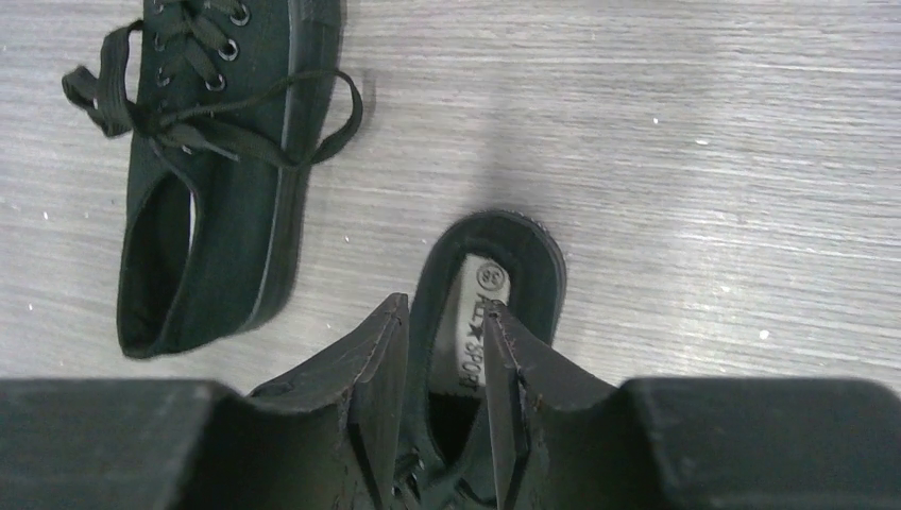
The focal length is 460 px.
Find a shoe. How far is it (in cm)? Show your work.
Pixel: (223, 117)
Edge pixels: (129, 183), (354, 133)
Size in the image = √((354 − 129)² + (183 − 133)²) = 230 px
True size ≈ 10.7 cm
Depth = focal length × true size / size in the image = 460 × 10.7 / 230 = 21.4 cm
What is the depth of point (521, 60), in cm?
21.2
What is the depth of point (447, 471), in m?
0.184
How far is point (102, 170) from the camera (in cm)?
28.9
